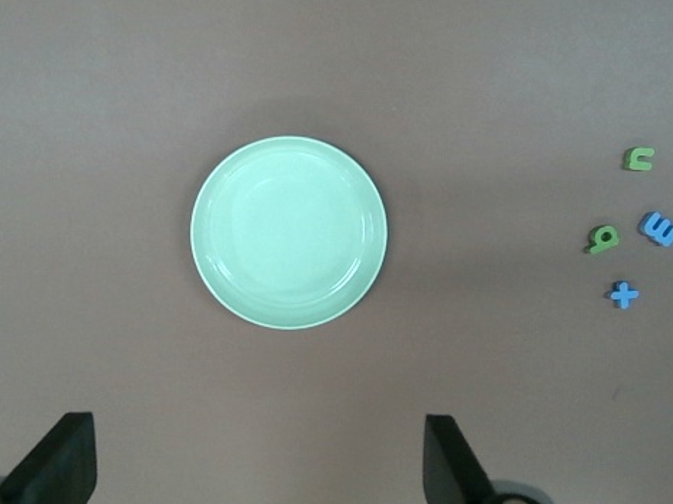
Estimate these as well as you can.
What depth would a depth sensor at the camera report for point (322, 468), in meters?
Approximately 0.653 m.
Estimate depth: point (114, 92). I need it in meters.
Approximately 0.547 m.
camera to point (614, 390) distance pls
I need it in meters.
Approximately 0.660 m.
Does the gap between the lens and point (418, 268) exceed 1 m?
No.
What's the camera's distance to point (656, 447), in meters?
Approximately 0.679 m.
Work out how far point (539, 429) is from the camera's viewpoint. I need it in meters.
Approximately 0.663 m.
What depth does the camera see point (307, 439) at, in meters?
Approximately 0.643 m.
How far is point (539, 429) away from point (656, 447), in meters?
Approximately 0.140 m.
